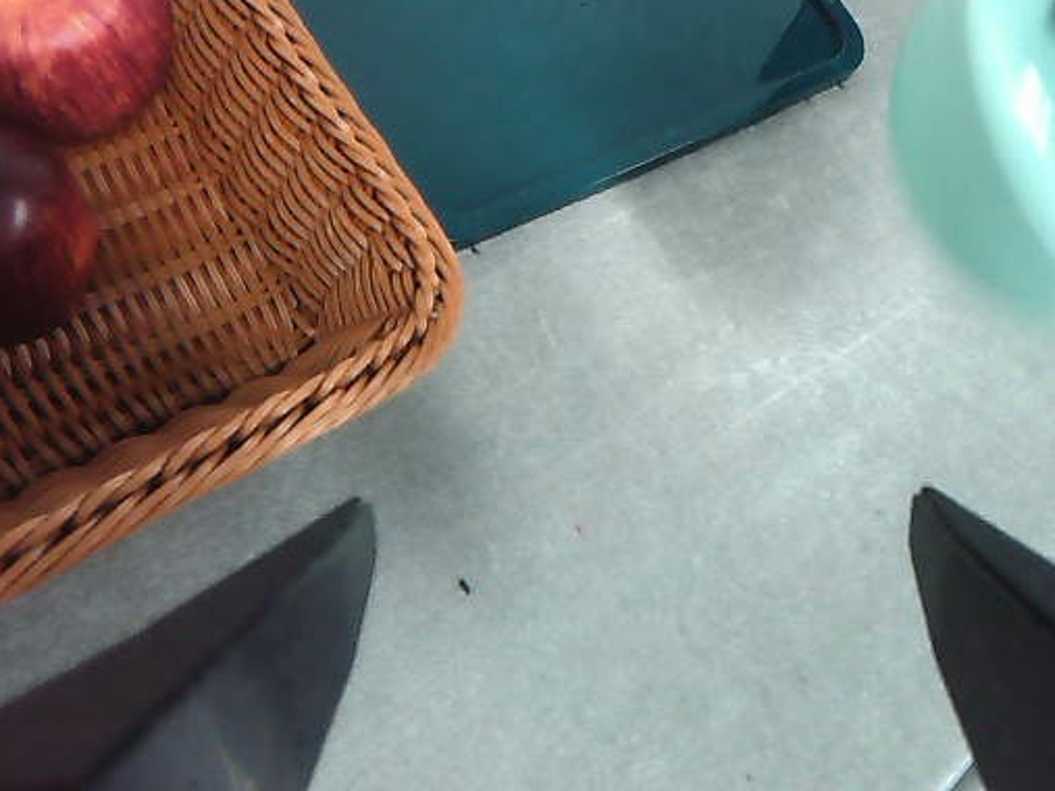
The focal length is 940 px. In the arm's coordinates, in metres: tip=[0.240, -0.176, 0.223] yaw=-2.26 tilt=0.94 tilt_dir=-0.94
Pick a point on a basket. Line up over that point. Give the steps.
Basket: pixel (238, 261)
Spot straight below the gripper: (439, 715)
Offset right in the image ~ -0.082 m
Offset up in the image ~ 0.133 m
Image right, in the arm's axes = (cos(yaw), sin(yaw)) = (cos(-2.26), sin(-2.26)) = (-0.636, -0.772)
Image up, in the arm's axes = (-sin(yaw), cos(yaw)) = (0.772, -0.636)
Move = offset right * image right + offset up * image up = -0.082 * (-0.636, -0.772) + 0.133 * (0.772, -0.636) = (0.155, -0.021) m
New position = tip + move = (0.240, -0.176) + (0.155, -0.021) = (0.395, -0.197) m
Length of the move = sqrt(0.155**2 + (-0.021)**2) = 0.156 m
Lined up before the move (within 0.02 m)? 0.156 >= 0.02, so no
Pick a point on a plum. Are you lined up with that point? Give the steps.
Plum: pixel (17, 230)
Spot straight below the gripper: (439, 715)
Offset right in the image ~ -0.126 m
Offset up in the image ~ 0.100 m
Image right, in the arm's axes = (cos(yaw), sin(yaw)) = (cos(-2.26), sin(-2.26)) = (-0.636, -0.772)
Image up, in the arm's axes = (-sin(yaw), cos(yaw)) = (0.772, -0.636)
Move = offset right * image right + offset up * image up = -0.126 * (-0.636, -0.772) + 0.100 * (0.772, -0.636) = (0.157, 0.034) m
New position = tip + move = (0.240, -0.176) + (0.157, 0.034) = (0.397, -0.142) m
Length of the move = sqrt(0.157**2 + 0.034**2) = 0.161 m
Lined up (within 0.02 m)? 0.161 >= 0.02, so no
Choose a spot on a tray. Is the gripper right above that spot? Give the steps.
Tray: pixel (550, 23)
Spot straight below the gripper: (439, 715)
Offset right in the image ~ 0.017 m
Offset up in the image ~ 0.275 m
Image right, in the arm's axes = (cos(yaw), sin(yaw)) = (cos(-2.26), sin(-2.26)) = (-0.636, -0.772)
Image up, in the arm's axes = (-sin(yaw), cos(yaw)) = (0.772, -0.636)
Move = offset right * image right + offset up * image up = 0.017 * (-0.636, -0.772) + 0.275 * (0.772, -0.636) = (0.201, -0.188) m
New position = tip + move = (0.240, -0.176) + (0.201, -0.188) = (0.441, -0.364) m
Length of the move = sqrt(0.201**2 + (-0.188)**2) = 0.275 m
Lined up (within 0.02 m)? 0.275 >= 0.02, so no
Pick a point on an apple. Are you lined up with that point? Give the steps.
Apple: pixel (59, 1)
Spot straight below the gripper: (439, 715)
Offset right in the image ~ -0.132 m
Offset up in the image ~ 0.163 m
Image right, in the arm's axes = (cos(yaw), sin(yaw)) = (cos(-2.26), sin(-2.26)) = (-0.636, -0.772)
Image up, in the arm's axes = (-sin(yaw), cos(yaw)) = (0.772, -0.636)
Move = offset right * image right + offset up * image up = -0.132 * (-0.636, -0.772) + 0.163 * (0.772, -0.636) = (0.210, -0.002) m
New position = tip + move = (0.240, -0.176) + (0.210, -0.002) = (0.450, -0.178) m
Length of the move = sqrt(0.210**2 + (-0.002)**2) = 0.210 m
Lined up (within 0.02 m)? 0.210 >= 0.02, so no
